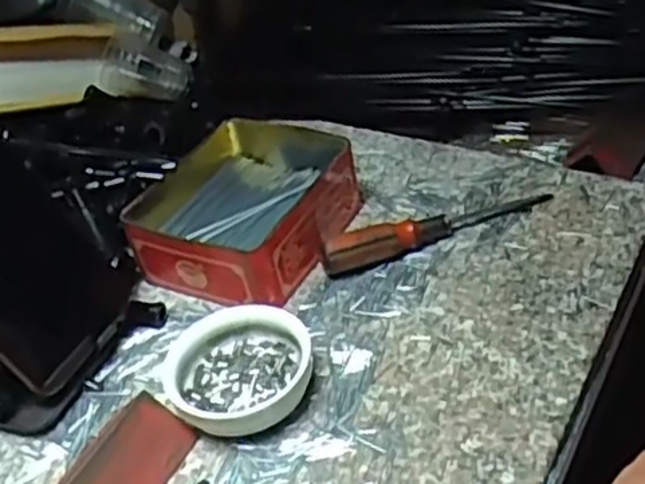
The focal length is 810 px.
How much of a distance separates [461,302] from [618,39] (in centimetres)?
26.1

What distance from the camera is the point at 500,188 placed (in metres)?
0.528

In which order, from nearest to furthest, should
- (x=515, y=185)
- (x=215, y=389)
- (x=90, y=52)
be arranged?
(x=215, y=389)
(x=515, y=185)
(x=90, y=52)

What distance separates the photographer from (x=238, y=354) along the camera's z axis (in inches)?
17.46

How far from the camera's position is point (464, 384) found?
410mm

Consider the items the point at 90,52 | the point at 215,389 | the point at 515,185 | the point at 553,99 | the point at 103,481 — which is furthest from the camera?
the point at 90,52

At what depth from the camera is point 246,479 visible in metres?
0.391

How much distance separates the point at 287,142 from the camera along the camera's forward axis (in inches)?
21.85

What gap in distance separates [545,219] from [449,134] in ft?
0.537

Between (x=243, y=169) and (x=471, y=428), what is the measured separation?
0.891 ft

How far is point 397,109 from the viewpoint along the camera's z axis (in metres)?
0.627

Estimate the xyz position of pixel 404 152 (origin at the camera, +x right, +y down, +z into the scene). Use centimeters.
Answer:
(5.9, -6.5, 58.5)

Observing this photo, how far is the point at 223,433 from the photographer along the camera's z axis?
1.317ft

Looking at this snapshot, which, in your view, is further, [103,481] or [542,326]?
[542,326]

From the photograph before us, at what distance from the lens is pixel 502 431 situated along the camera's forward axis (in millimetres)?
384

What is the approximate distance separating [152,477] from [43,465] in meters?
0.062

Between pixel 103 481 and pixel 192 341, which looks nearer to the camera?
pixel 103 481

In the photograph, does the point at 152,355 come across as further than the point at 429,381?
Yes

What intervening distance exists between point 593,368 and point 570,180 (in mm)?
161

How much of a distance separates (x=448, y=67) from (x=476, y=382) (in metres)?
0.302

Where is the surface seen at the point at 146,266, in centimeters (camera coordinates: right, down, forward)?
(-10.3, 1.4, 50.5)

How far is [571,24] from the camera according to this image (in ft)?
1.975

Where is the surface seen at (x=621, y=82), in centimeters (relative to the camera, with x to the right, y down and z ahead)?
(21.8, -11.7, 56.9)
